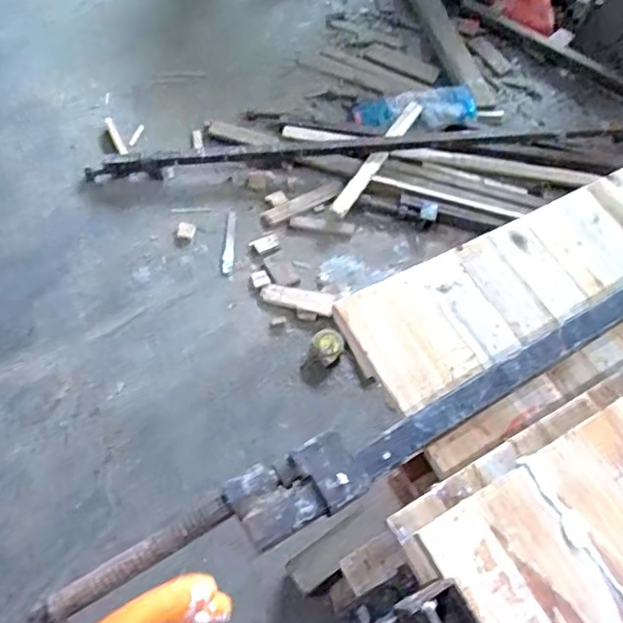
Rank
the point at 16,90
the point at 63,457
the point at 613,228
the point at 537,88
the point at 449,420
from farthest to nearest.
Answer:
1. the point at 537,88
2. the point at 16,90
3. the point at 63,457
4. the point at 613,228
5. the point at 449,420

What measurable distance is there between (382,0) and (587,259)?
5.551 feet

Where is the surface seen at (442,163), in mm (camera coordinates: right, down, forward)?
(358, -403, 1571)

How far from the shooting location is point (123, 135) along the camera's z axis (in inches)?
62.35

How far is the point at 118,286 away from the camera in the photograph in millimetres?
1375

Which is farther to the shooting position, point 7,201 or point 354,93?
point 354,93

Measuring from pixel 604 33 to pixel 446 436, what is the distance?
1.92 metres

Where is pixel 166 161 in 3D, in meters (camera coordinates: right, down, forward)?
(-0.381, -0.394, 1.510)

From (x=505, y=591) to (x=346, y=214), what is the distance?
1188 mm

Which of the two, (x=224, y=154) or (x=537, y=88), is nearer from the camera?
(x=224, y=154)

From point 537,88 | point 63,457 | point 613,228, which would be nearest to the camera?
point 613,228

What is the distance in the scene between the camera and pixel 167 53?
1816mm

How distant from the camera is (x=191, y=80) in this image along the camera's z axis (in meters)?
1.77

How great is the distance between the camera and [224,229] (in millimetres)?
1482

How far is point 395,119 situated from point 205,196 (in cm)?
59.8

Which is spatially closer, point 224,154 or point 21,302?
point 21,302

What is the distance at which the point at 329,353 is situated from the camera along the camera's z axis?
1291 millimetres

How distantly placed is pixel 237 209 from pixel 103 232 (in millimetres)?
357

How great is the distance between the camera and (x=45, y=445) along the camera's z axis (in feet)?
3.89

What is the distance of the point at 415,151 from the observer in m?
1.56

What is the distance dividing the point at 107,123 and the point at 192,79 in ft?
1.08

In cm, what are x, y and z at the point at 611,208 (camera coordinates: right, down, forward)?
(37.1, -12.8, 71.3)

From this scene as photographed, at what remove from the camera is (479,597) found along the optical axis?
414 mm
